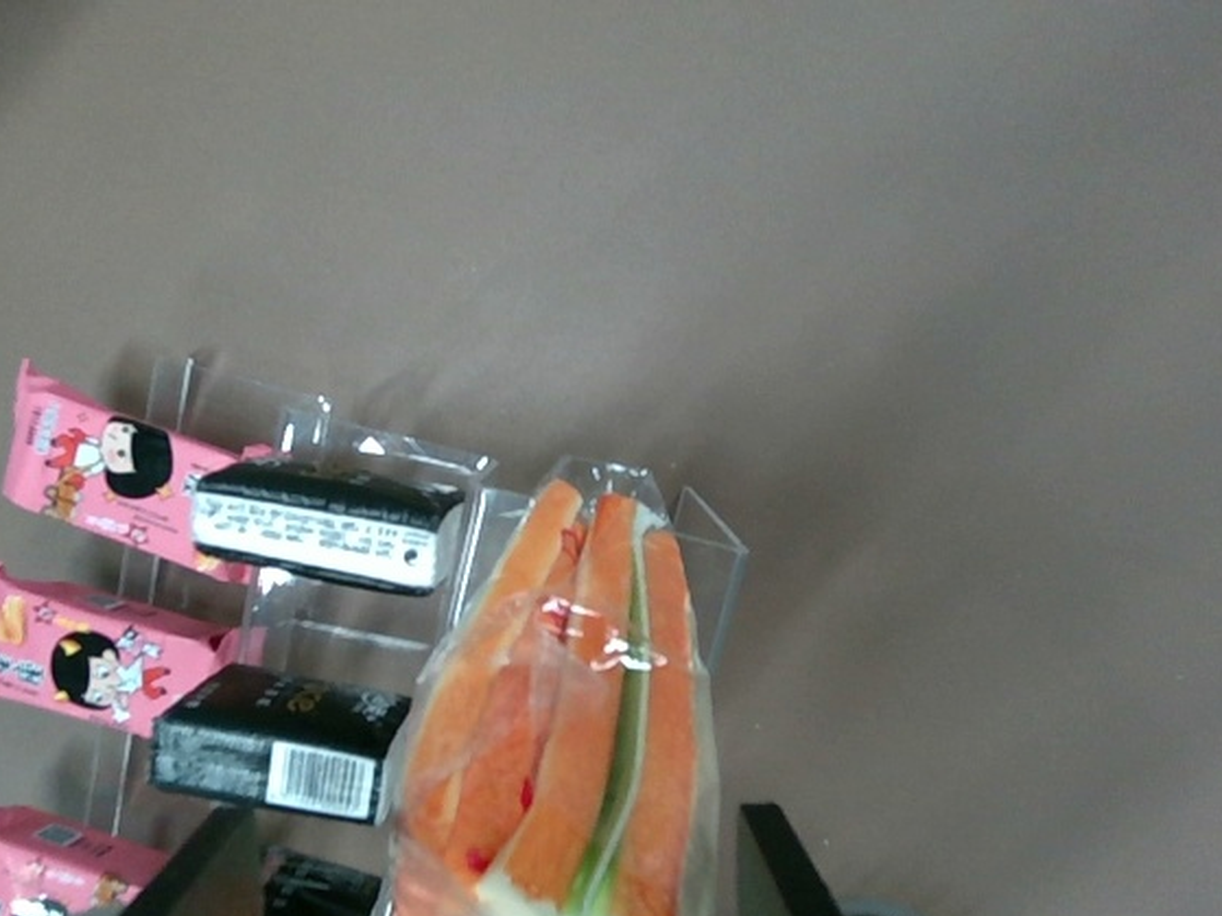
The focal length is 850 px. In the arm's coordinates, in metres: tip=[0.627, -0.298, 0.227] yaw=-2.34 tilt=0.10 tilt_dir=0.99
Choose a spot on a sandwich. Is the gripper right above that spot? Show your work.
Sandwich: at (560, 746)
Spot straight below the gripper: (505, 815)
Offset right in the image ≈ 0.011 m
Offset up in the image ≈ 0.015 m
Image right, in the arm's axes = (cos(yaw), sin(yaw)) = (cos(-2.34), sin(-2.34)) = (-0.696, -0.718)
Image up, in the arm's axes = (-sin(yaw), cos(yaw)) = (0.718, -0.696)
Move = offset right × image right + offset up × image up = 0.011 × (-0.696, -0.718) + 0.015 × (0.718, -0.696) = (0.003, -0.018) m
Goal = tip + move = (0.627, -0.298) + (0.003, -0.018) = (0.630, -0.316) m
Distance to move = √(0.003² + (-0.018)²) = 0.018 m
Lined up (within 0.02 m)? 0.018 < 0.02, so yes
